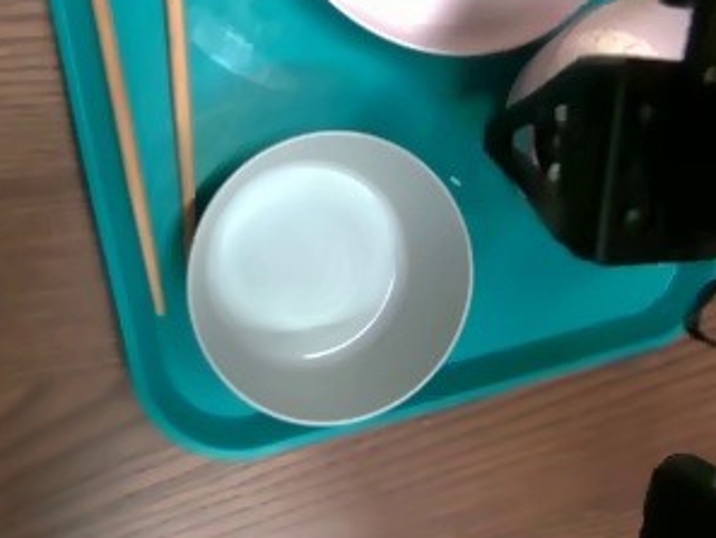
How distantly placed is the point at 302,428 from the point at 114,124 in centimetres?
16.0

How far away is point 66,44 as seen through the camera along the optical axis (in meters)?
0.31

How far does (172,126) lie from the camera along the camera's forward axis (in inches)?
13.18

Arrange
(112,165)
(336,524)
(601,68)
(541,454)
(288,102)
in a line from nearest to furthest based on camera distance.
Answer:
(601,68) → (112,165) → (288,102) → (336,524) → (541,454)

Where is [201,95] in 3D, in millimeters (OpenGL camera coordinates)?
(-69, 77, -337)

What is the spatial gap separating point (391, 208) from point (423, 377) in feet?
0.25

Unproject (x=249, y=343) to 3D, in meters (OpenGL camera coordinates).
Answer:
(-0.049, -0.033, -0.352)

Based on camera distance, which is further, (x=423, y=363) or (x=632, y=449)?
(x=632, y=449)

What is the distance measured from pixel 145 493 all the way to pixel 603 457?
23.7 cm

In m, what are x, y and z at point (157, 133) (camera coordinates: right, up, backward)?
(-0.088, 0.059, -0.333)

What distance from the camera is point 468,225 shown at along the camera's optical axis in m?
0.39

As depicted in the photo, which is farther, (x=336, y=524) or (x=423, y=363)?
(x=336, y=524)

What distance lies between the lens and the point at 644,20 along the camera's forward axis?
0.32m

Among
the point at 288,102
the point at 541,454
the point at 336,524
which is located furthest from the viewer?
the point at 541,454

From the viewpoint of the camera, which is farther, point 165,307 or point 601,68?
point 165,307

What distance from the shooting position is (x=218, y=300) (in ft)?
1.14

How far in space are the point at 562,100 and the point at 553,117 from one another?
0.02m

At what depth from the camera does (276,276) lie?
0.36 m

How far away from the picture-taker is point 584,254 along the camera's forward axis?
0.830 ft

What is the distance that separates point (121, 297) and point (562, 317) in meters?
0.22

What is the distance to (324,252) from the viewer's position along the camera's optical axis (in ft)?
1.19

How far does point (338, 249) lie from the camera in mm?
363
